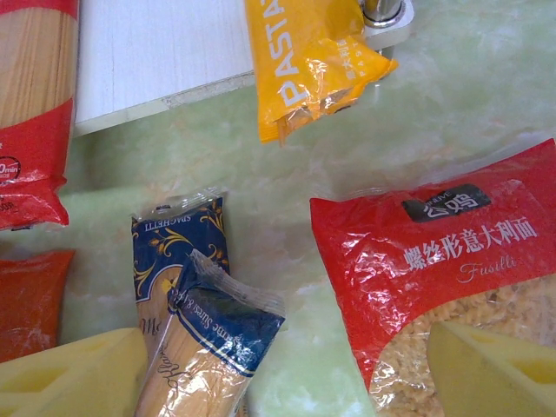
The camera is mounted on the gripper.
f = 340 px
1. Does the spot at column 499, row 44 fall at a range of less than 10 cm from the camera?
no
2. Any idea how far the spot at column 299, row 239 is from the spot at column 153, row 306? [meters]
roughly 0.122 m
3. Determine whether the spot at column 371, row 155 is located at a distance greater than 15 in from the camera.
no
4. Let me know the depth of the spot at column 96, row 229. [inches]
roughly 12.4 in
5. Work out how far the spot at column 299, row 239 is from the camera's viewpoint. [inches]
roughly 10.7 in
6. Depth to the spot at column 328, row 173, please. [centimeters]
roughly 28.1 cm
